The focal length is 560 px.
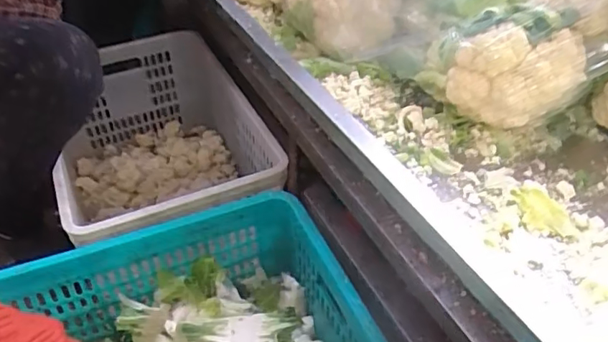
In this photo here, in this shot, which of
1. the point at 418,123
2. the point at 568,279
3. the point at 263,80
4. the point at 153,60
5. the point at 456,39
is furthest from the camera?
the point at 153,60

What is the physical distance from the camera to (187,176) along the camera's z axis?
1083mm

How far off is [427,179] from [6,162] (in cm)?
62.0

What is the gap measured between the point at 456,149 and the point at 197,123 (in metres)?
0.720

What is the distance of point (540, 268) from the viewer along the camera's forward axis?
583 millimetres

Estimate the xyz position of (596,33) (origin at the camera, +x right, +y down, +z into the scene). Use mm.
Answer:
(356, -167, 689)

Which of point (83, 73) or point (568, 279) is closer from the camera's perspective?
point (568, 279)

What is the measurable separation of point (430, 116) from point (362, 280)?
0.243 metres

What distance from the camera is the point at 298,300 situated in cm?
84.9

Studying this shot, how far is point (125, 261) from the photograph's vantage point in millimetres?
762

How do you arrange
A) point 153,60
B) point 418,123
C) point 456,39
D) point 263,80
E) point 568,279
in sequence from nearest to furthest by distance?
point 568,279, point 456,39, point 418,123, point 263,80, point 153,60

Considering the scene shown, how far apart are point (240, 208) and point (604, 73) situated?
508 mm

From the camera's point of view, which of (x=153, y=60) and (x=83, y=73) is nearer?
(x=83, y=73)

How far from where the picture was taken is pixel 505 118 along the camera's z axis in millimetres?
715

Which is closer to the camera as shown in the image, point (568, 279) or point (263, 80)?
point (568, 279)

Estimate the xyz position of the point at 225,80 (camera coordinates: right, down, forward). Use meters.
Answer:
(-0.156, -0.181, 1.112)

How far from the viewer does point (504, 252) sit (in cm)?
59.1

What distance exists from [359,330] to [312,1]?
0.487 metres

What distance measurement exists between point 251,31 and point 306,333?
1.480 ft

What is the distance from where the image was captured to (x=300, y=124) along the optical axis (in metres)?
0.781

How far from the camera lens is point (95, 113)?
1.208 metres

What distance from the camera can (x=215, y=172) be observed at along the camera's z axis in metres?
1.132

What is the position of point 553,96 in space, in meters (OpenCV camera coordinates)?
(0.305, -0.091, 0.693)
